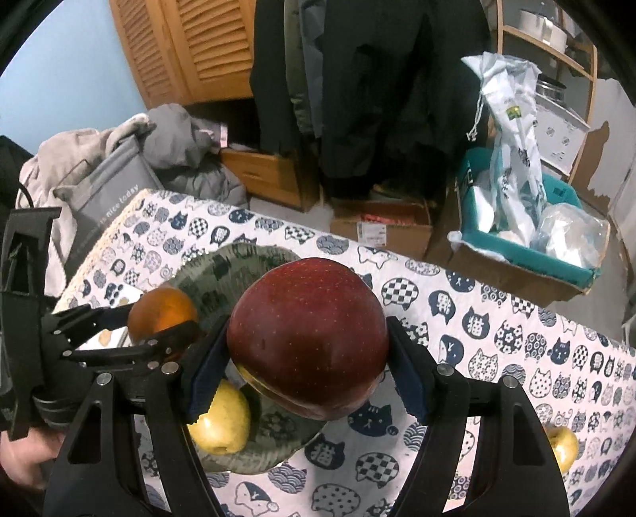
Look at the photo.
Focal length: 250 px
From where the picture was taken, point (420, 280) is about 0.24 metres away.
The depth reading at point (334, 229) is 0.63 metres.
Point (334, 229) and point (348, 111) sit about 0.32 metres from each other.
